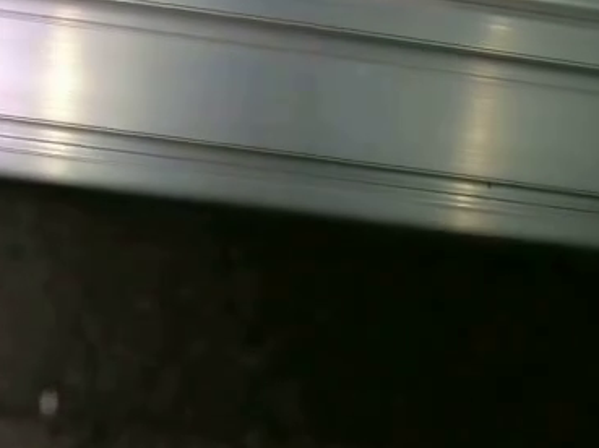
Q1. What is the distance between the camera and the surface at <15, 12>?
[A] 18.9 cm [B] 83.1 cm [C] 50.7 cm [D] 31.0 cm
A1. A

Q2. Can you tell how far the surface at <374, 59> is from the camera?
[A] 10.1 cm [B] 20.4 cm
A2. B

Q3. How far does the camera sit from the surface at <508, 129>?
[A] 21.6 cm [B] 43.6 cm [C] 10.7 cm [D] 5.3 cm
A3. A

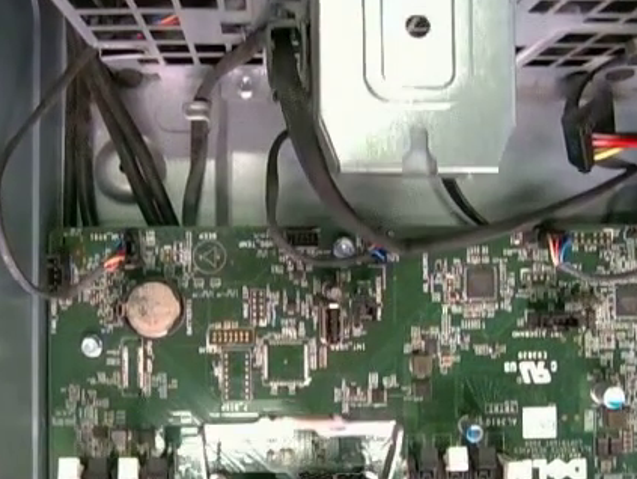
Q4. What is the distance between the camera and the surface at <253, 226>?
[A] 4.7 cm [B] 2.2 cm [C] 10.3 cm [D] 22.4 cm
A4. D

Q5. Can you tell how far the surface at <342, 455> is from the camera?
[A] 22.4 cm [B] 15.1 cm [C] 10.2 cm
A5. A

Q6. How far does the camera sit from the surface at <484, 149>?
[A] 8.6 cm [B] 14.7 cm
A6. B

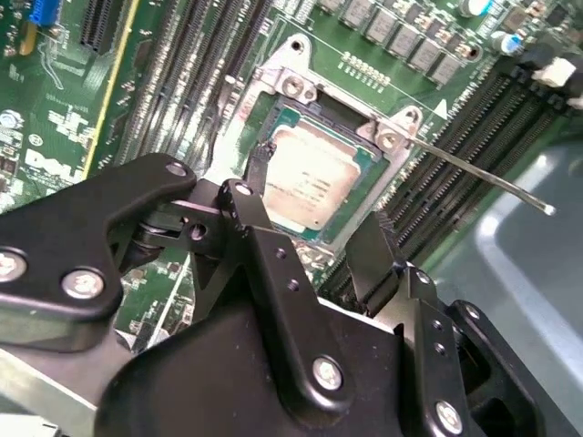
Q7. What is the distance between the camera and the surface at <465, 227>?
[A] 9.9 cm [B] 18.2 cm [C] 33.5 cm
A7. B

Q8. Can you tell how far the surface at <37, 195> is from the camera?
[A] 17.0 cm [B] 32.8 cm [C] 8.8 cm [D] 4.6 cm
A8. A

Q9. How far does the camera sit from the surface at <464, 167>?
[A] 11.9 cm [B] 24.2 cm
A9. A

